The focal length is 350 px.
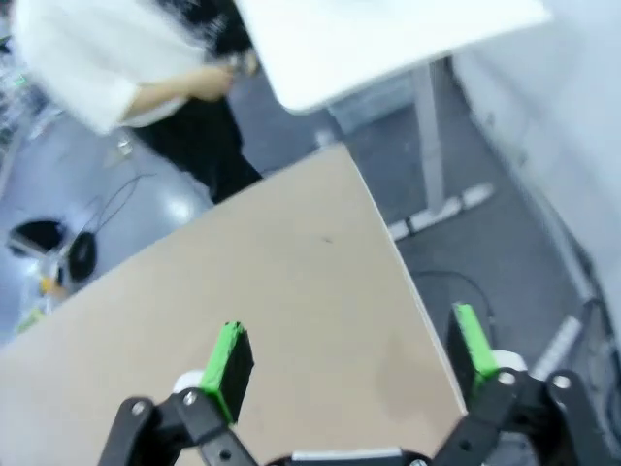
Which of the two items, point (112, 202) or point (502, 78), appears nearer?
point (502, 78)

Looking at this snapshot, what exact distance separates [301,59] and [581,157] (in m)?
0.798

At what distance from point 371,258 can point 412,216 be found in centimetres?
98.5

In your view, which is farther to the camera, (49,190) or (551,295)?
(49,190)

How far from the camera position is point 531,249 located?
1.108 meters

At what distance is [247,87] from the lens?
2158mm

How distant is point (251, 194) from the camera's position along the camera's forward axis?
0.521 metres

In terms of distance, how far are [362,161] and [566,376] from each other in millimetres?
1509

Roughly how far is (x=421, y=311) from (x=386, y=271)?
0.205 ft

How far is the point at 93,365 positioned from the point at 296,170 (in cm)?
48.8

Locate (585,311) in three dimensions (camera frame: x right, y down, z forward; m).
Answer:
(0.942, 0.245, 0.932)

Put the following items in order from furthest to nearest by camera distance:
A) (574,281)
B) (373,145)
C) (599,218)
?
(373,145)
(574,281)
(599,218)

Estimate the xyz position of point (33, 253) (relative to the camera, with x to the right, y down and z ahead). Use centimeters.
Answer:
(-203.9, 10.3, 202.2)

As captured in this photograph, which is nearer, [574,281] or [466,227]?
[574,281]

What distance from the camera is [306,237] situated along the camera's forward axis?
1.508 feet

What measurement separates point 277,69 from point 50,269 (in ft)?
8.019

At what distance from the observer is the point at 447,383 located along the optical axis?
1.077 ft

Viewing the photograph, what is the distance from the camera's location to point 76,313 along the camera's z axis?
1.916ft

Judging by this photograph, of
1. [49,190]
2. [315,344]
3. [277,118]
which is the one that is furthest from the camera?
[49,190]

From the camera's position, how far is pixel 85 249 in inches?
81.62

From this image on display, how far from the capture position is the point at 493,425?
66 millimetres

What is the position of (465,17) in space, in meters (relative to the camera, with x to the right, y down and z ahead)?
(0.281, -0.403, 0.509)

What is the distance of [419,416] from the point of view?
32.5cm
